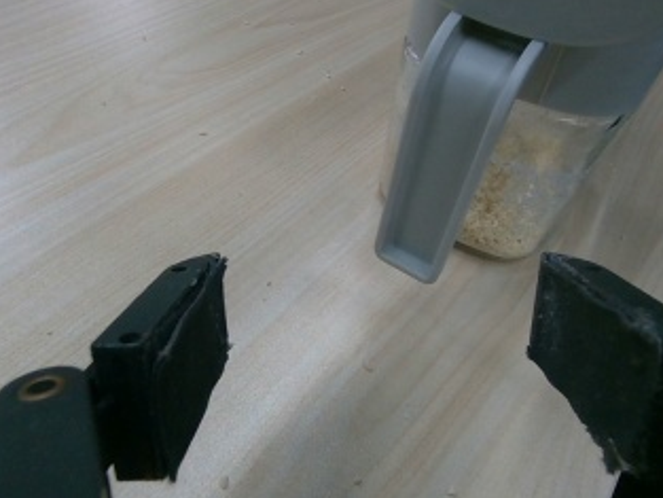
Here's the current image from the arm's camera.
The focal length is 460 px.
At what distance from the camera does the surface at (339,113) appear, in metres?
approx. 0.231 m

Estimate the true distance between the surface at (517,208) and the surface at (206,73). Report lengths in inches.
approx. 7.0 in

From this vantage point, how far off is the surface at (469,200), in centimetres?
approx. 11.9 cm

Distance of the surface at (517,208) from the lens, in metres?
approx. 0.153 m

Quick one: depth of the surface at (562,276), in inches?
approx. 3.4 in

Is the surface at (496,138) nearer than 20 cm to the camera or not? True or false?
true

